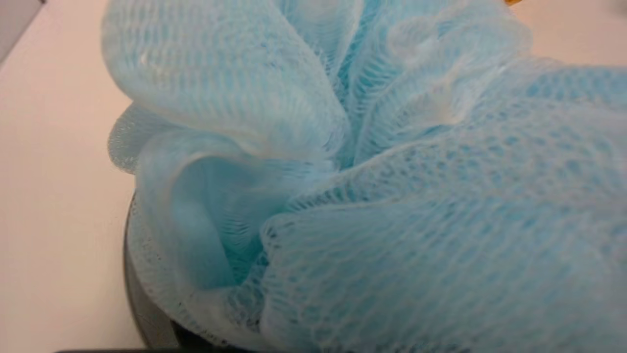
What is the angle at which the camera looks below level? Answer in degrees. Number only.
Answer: 73
